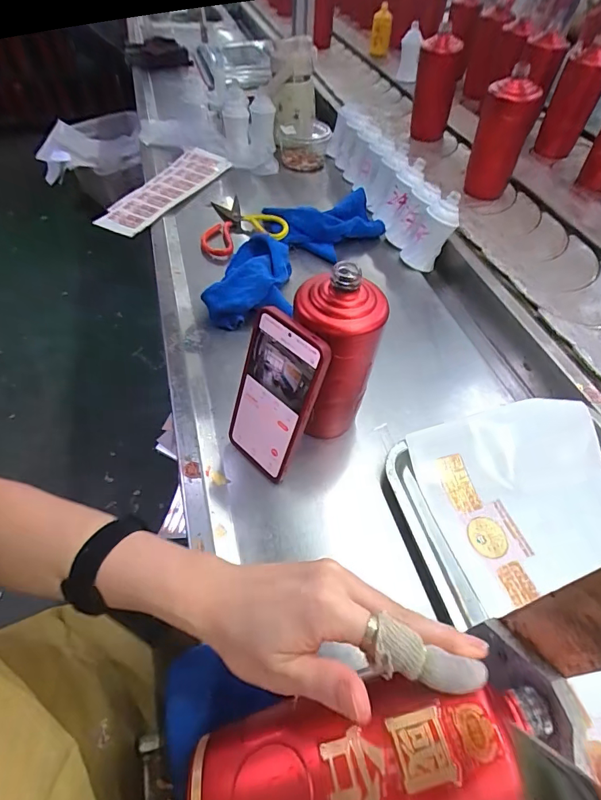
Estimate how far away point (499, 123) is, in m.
0.729
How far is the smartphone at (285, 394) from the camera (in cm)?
40.7
